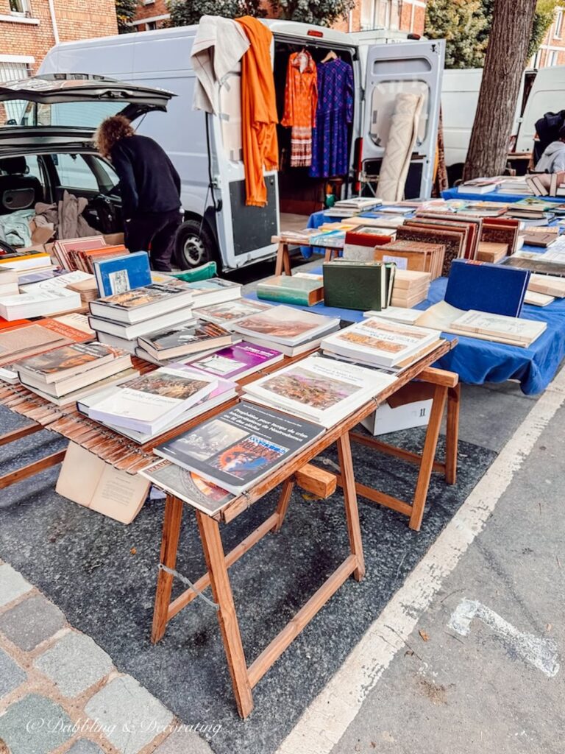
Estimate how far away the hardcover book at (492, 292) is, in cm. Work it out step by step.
Opposite edges: (447, 283), (525, 293)
Actual size ~ 36.0 cm
Size in the image = sqrt((525 - 447)**2 + (293 - 283)**2) = 79 px
Focal length ~ 510 px
Distance = focal length * actual size / size in the image = 510 * 36.0 / 79 = 232.4 cm
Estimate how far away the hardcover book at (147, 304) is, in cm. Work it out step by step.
Opposite edges: (93, 316), (189, 290)
Actual size ~ 37.7 cm
Size in the image = sqrt((189 - 93)**2 + (316 - 290)**2) = 99 px
Distance = focal length * actual size / size in the image = 510 * 37.7 / 99 = 194.2 cm
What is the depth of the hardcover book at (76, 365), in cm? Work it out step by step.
Opposite edges: (20, 377), (115, 348)
Actual size ~ 31.2 cm
Size in the image = sqrt((115 - 20)**2 + (377 - 348)**2) = 99 px
Distance = focal length * actual size / size in the image = 510 * 31.2 / 99 = 160.7 cm
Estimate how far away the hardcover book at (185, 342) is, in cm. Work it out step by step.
Opposite edges: (141, 349), (224, 328)
Actual size ~ 30.6 cm
Size in the image = sqrt((224 - 141)**2 + (349 - 328)**2) = 86 px
Distance = focal length * actual size / size in the image = 510 * 30.6 / 86 = 181.5 cm
